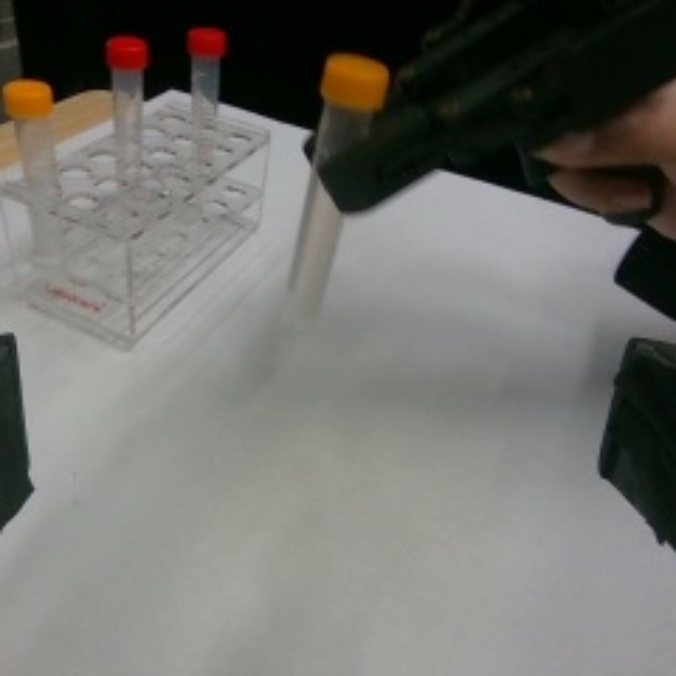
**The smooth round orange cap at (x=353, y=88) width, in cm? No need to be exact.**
2 cm

